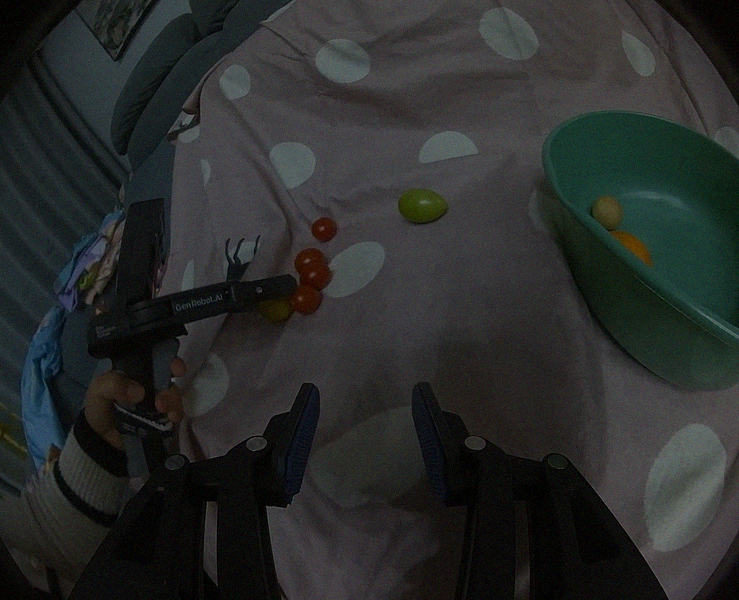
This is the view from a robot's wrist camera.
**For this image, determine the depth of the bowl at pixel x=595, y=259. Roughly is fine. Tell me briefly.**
Roughly 9 cm from the viewpoint.

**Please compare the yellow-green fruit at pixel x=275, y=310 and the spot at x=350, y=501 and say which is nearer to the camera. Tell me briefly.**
It looks like the spot at x=350, y=501 is nearer.

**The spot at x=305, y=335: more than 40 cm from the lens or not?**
nope

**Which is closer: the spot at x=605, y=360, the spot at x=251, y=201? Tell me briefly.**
The spot at x=605, y=360, by the look of it.

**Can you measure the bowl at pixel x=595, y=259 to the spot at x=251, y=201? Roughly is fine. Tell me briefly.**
Looks like 38 cm.

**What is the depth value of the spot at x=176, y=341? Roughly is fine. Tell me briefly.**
It's about 18 cm away.

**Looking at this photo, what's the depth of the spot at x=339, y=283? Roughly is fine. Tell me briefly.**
Close to 26 cm.

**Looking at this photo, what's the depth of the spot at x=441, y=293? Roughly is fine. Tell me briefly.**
Looks like 20 cm.

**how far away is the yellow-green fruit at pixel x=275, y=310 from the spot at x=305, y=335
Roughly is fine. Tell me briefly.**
Close to 4 cm.

